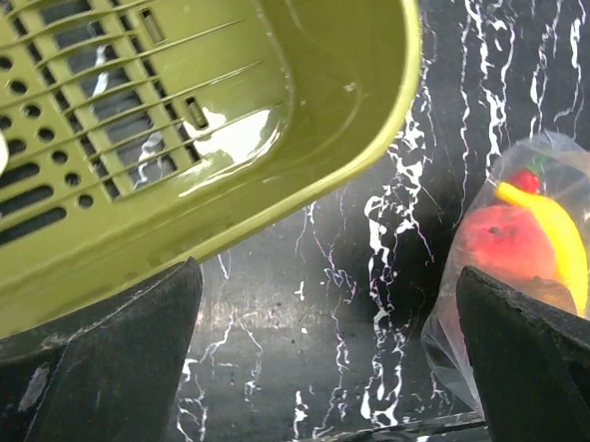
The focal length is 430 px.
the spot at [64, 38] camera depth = 11.2 inches
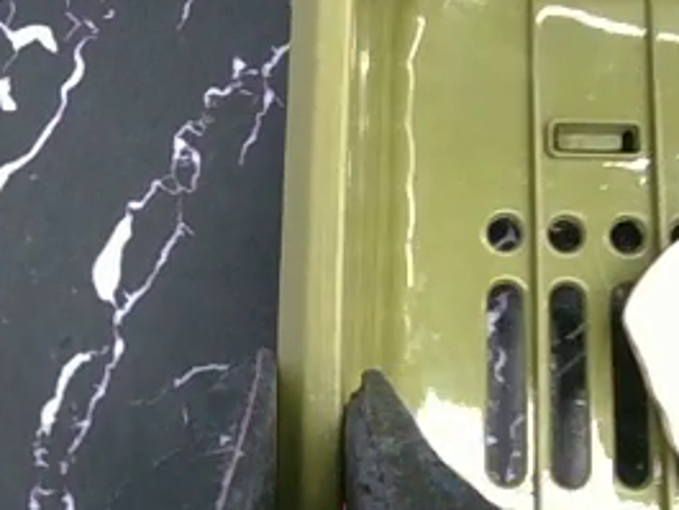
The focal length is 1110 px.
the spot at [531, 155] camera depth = 11.2 inches
